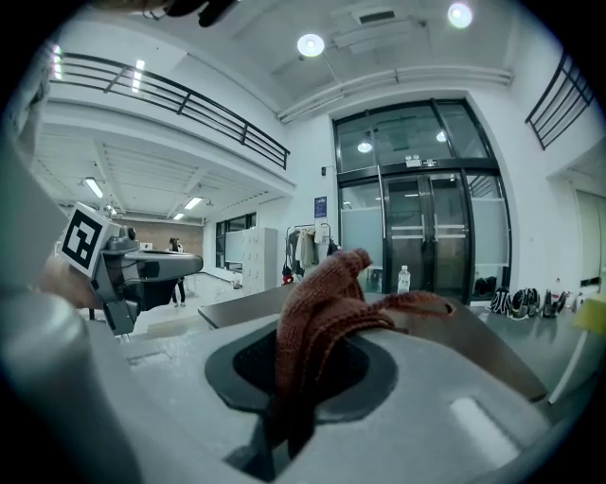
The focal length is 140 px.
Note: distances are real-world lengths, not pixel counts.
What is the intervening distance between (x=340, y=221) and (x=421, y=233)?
5.345 feet

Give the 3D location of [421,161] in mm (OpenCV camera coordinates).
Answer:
(2219, -1592, 2009)

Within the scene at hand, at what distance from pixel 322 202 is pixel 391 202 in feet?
4.547

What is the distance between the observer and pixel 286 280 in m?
2.905

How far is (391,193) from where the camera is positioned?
8.049 ft

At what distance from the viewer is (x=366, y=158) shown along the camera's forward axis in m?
2.708

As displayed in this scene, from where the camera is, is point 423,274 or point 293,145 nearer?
point 423,274

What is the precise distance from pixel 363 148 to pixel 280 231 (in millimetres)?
2769

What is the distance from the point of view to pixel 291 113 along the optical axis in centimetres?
303.7

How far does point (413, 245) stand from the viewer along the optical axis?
2.244 meters

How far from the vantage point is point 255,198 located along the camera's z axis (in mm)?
4030

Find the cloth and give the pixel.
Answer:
(328, 302)

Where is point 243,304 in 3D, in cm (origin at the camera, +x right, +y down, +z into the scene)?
(-31.7, 31.3, 68.5)

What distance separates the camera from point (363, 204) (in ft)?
9.102

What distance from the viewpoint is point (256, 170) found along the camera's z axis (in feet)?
7.948

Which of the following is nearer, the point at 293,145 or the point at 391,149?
the point at 391,149

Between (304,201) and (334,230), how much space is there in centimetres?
96.8

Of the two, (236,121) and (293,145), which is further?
(293,145)
